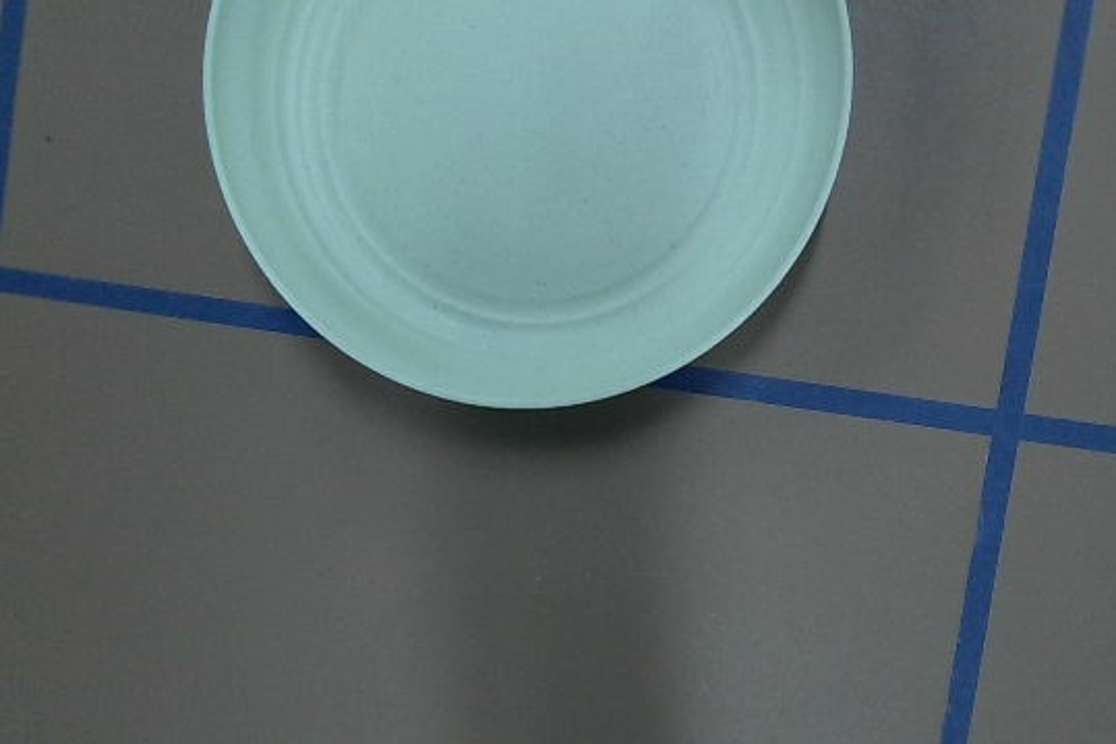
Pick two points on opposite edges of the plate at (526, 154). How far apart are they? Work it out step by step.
Physical size ≈ 22.1 cm
Edge pixels: (214, 162), (839, 162)
Size in the image = 839 − 214 = 625 px
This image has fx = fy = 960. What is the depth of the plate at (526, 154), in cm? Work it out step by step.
Distance from the camera = focal length × physical size ÷ size in the image = 960 × 22.1 ÷ 625 = 33.9 cm
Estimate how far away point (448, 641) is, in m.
0.38
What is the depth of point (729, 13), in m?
0.35
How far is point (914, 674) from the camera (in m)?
0.37
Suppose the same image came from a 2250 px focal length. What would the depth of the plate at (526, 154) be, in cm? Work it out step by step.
Distance from the camera = focal length × physical size ÷ size in the image = 2250 × 22.1 ÷ 625 = 79.6 cm
